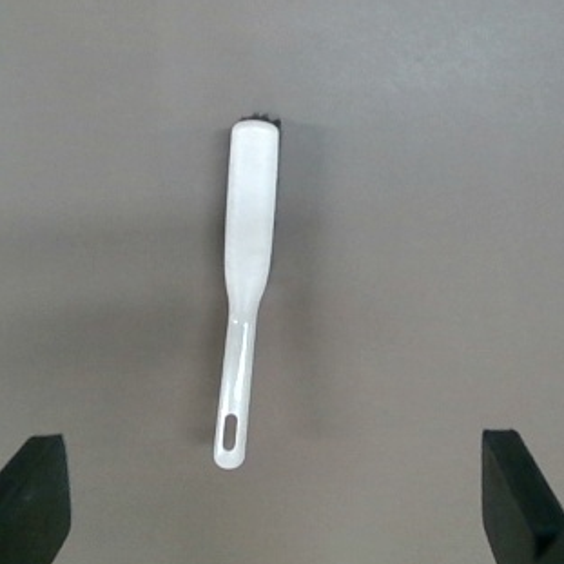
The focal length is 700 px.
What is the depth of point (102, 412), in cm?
62.7
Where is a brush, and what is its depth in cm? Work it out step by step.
Location: (245, 258)
Edge pixels: (233, 469), (256, 120)
Apparent size = sqrt((256 - 233)^2 + (469 - 120)^2) = 350 px
Physical size ≈ 27.3 cm
Depth = focal length * physical size / apparent size = 700 * 27.3 / 350 = 54.6 cm
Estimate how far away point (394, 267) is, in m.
0.611
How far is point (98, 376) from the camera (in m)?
0.624
